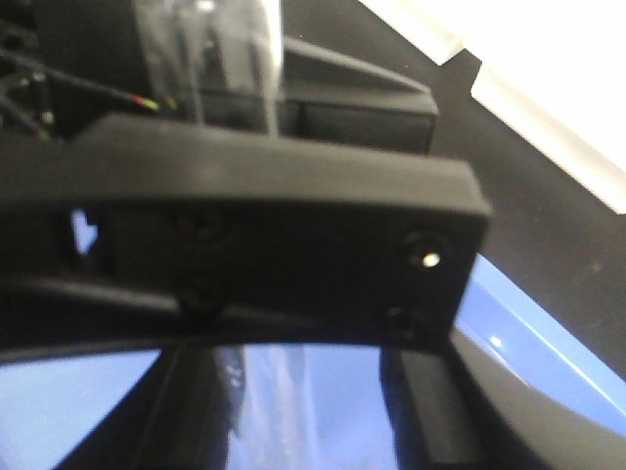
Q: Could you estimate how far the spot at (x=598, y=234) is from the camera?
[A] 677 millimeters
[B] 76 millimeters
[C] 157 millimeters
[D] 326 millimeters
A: D
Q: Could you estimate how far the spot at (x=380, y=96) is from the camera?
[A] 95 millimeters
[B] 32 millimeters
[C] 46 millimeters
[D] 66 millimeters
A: A
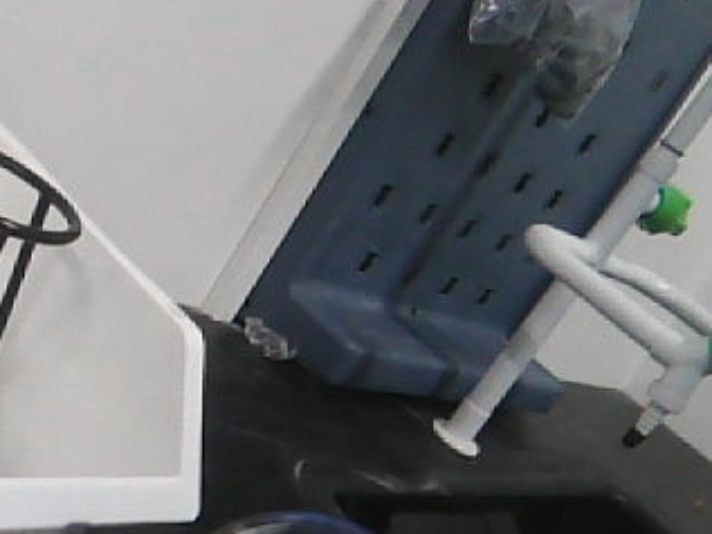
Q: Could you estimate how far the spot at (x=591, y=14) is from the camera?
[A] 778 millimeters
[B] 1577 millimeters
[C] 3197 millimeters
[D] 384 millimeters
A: A
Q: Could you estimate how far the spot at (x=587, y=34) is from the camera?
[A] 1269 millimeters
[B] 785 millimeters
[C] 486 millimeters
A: B
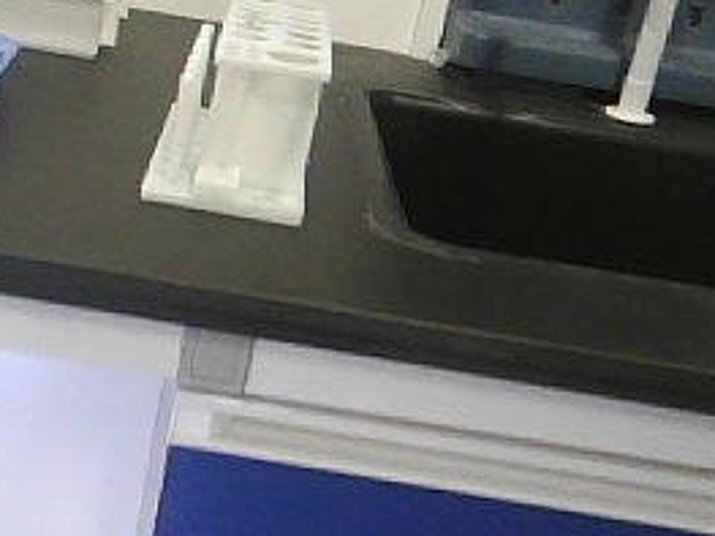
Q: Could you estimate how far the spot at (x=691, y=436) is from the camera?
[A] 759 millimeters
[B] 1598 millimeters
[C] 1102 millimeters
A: A
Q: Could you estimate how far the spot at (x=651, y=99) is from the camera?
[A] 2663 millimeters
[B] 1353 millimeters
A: B
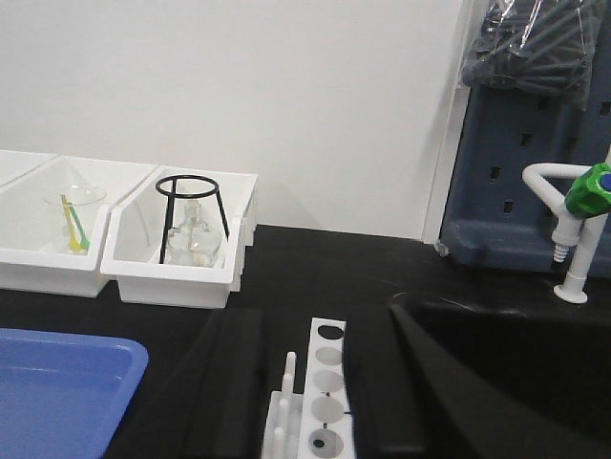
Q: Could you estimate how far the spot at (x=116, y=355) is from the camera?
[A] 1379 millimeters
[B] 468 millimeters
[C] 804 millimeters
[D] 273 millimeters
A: B
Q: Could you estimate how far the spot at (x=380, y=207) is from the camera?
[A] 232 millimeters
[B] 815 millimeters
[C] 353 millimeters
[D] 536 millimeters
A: B
